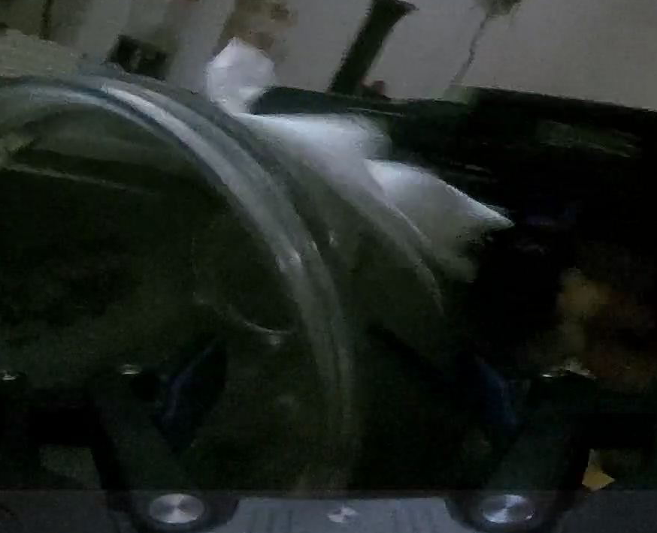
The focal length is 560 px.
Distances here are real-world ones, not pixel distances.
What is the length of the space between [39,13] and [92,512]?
0.610m

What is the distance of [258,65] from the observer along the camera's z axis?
169 millimetres

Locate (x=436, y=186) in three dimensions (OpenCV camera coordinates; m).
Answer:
(0.029, -0.022, 0.151)

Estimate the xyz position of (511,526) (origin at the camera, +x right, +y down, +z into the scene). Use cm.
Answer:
(2.1, 3.0, 5.8)

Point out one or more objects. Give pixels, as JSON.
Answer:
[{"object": "clear round glass container", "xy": [107, 263]}]

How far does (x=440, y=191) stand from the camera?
0.151m

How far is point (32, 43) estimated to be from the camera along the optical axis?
0.361 m

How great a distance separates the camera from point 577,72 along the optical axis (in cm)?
179.7

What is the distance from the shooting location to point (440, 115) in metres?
0.138

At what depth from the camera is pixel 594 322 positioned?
0.168 meters

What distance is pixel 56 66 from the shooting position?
355mm

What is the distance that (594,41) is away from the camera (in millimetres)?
1769
